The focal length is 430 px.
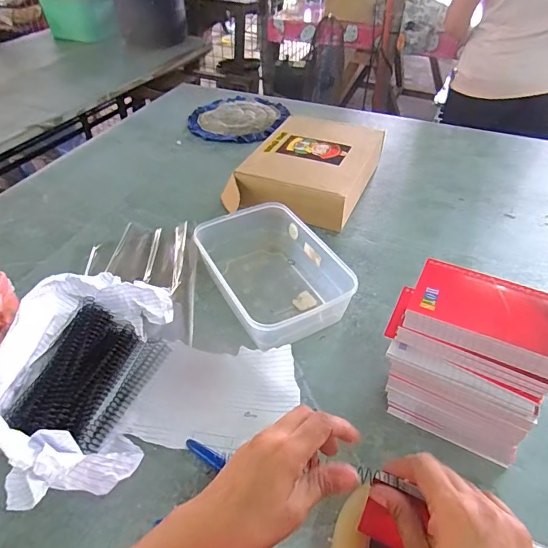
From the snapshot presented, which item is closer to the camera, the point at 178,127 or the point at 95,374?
the point at 95,374

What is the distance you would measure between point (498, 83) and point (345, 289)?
4.268 feet

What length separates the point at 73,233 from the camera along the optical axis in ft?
2.460

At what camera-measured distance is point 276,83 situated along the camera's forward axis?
69.34 inches

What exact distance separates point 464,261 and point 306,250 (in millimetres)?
261

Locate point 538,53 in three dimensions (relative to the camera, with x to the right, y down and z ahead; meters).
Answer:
(0.865, -0.720, 1.400)

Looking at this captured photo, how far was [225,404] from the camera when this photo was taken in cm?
50.7

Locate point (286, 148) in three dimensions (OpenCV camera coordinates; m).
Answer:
(0.024, -0.243, 0.832)

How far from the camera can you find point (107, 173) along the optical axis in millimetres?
917

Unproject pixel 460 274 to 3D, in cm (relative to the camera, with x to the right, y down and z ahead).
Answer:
(18.1, 0.0, 41.6)

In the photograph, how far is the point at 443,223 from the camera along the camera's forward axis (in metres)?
0.778

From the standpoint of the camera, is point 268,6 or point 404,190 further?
point 268,6

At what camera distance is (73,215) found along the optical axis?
2.574 ft

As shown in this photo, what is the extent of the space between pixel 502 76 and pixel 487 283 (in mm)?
1369

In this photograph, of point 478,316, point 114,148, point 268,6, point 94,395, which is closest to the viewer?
point 478,316

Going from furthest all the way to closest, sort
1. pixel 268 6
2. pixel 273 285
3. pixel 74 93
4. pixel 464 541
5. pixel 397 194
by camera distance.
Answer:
1. pixel 268 6
2. pixel 74 93
3. pixel 397 194
4. pixel 273 285
5. pixel 464 541

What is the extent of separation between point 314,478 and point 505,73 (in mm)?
1598

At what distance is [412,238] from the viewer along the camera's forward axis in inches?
29.38

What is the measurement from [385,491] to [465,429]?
17.7cm

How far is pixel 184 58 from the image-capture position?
2.011 metres

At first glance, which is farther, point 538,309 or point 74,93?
point 74,93

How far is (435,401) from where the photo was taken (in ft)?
1.437

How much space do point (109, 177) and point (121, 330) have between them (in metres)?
0.470
